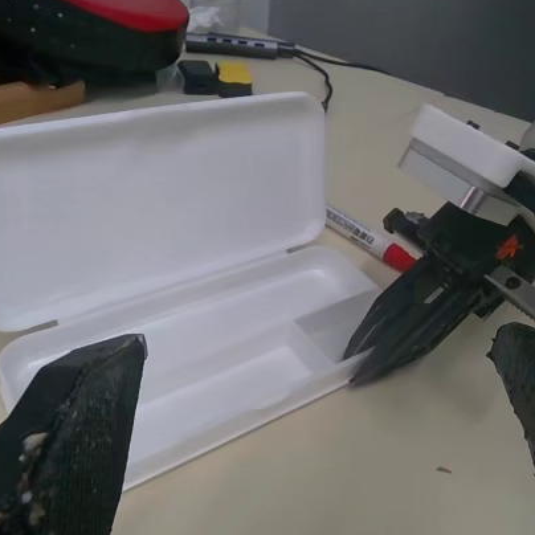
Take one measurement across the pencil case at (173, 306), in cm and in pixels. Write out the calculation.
Real size ≈ 15.8 cm
Edge pixels: (114, 113), (216, 445)
Size in pixels = √((216 - 114)² + (445 - 113)²) = 347 px
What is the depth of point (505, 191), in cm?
18.8
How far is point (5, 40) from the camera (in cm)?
42.8
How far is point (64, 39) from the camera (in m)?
0.440
